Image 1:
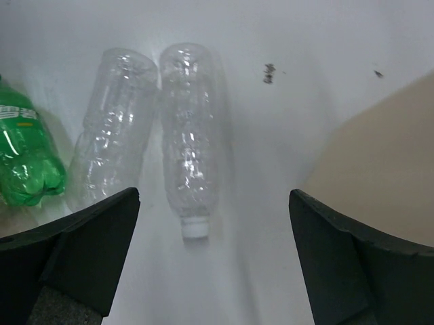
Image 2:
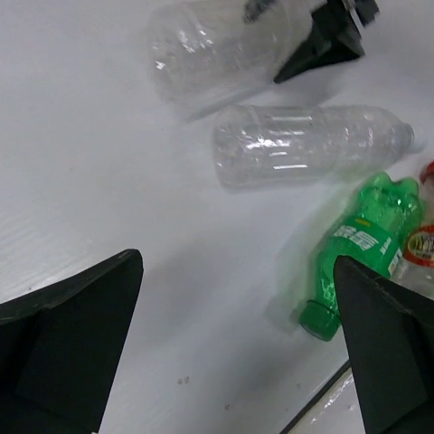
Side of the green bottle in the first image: left.
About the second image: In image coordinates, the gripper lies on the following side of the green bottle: left.
